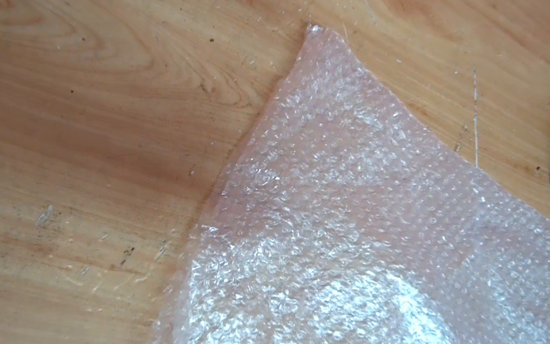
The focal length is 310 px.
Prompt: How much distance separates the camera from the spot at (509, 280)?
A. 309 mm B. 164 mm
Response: A

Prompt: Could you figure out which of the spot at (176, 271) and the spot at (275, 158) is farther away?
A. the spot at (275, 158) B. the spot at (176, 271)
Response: A

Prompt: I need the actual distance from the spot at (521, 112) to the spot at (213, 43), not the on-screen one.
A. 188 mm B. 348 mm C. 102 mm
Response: B

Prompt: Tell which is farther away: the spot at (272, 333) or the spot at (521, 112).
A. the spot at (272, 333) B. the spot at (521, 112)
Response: B

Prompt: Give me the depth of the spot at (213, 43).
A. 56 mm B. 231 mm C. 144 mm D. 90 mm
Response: B

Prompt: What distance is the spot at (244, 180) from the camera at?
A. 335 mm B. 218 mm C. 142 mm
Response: B

